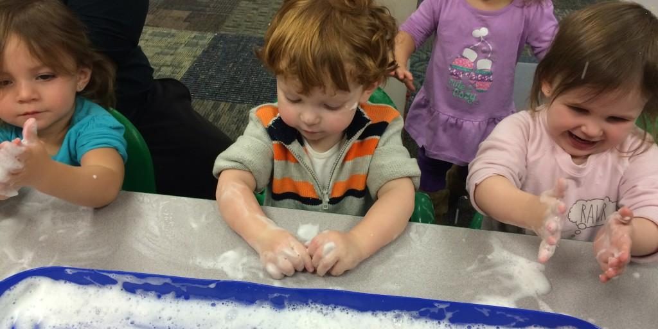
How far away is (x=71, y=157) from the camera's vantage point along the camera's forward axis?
2.68 ft

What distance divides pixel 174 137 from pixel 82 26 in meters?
0.37

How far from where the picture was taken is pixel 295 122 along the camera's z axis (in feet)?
2.43

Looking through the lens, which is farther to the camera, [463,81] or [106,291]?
[463,81]

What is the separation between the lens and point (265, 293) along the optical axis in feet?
1.98

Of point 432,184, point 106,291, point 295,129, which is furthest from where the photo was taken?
point 432,184

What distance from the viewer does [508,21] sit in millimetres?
1076

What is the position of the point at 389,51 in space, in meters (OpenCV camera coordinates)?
(0.10, -0.18, 0.78)

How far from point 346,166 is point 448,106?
1.54 feet

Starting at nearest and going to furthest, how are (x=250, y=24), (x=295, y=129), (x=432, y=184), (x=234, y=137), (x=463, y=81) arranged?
1. (x=295, y=129)
2. (x=463, y=81)
3. (x=432, y=184)
4. (x=234, y=137)
5. (x=250, y=24)

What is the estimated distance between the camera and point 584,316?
1.90 ft

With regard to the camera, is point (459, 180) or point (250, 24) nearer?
point (459, 180)

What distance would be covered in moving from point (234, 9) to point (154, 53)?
616 millimetres

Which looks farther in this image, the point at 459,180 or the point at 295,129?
the point at 459,180

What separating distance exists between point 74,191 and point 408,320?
47cm

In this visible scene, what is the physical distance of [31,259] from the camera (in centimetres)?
62

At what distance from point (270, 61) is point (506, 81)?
655 millimetres

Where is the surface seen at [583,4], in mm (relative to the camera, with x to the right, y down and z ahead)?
(1381, -868, 2635)

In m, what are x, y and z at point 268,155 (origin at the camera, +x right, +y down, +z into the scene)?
(-0.10, -0.01, 0.80)

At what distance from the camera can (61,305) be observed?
0.62m

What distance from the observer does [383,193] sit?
762 millimetres

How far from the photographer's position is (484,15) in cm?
109

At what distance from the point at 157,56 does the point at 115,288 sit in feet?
6.30
